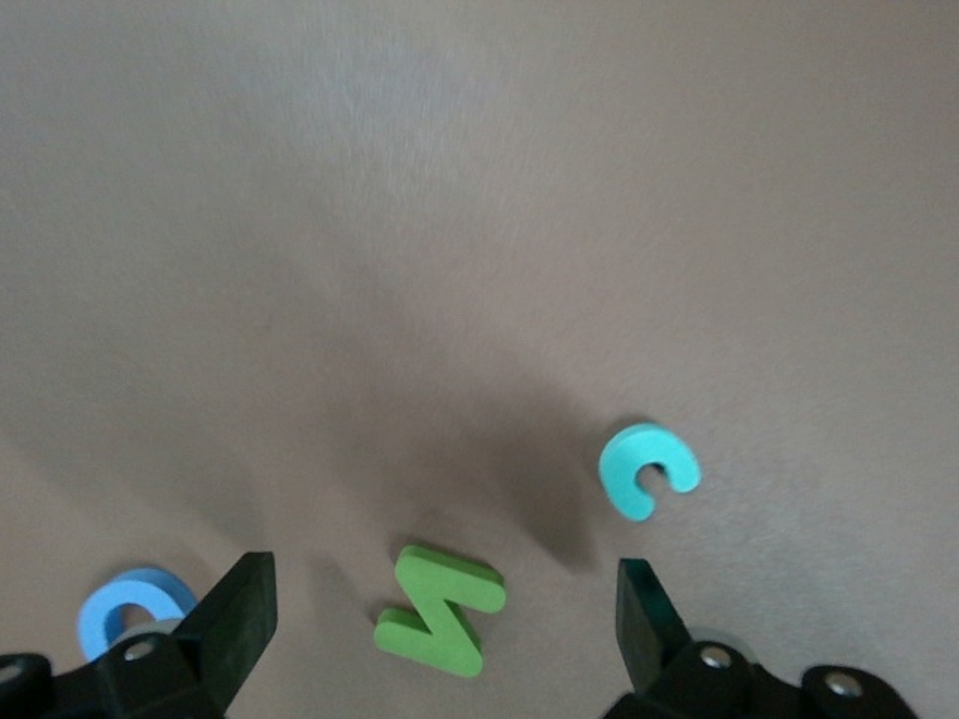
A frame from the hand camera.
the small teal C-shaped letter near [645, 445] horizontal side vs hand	Right
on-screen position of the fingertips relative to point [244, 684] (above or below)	Above
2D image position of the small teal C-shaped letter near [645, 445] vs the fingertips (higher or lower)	Higher
